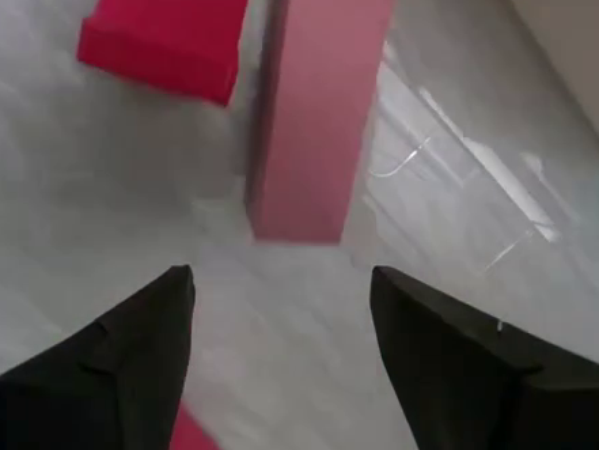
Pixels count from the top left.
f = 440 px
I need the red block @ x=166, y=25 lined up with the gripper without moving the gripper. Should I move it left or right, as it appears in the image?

right

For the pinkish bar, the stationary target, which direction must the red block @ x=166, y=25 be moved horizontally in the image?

right

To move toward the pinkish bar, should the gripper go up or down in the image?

up

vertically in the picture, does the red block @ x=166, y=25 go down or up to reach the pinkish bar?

down

